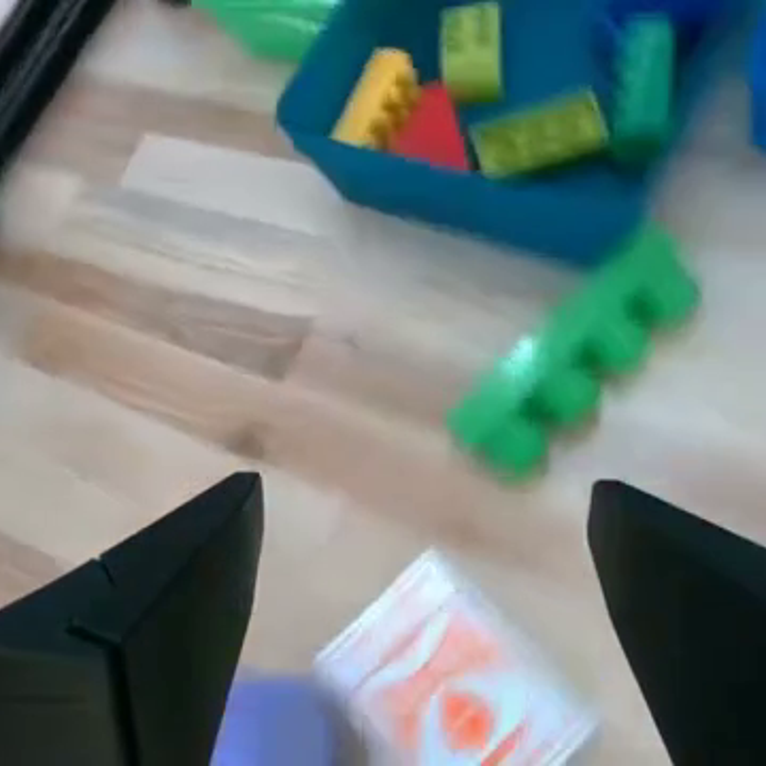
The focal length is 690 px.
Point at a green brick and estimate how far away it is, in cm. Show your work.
Position in the image: (577, 352)
Endpoints: (478, 457), (679, 255)
Apparent size = sqrt((679 - 478)^2 + (457 - 255)^2) = 285 px
True size ≈ 12.3 cm
Distance = focal length * true size / apparent size = 690 * 12.3 / 285 = 29.8 cm
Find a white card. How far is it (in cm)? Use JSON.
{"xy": [450, 671], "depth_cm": 27.0}
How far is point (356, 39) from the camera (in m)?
0.38
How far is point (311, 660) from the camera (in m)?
0.31
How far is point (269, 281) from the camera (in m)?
0.39
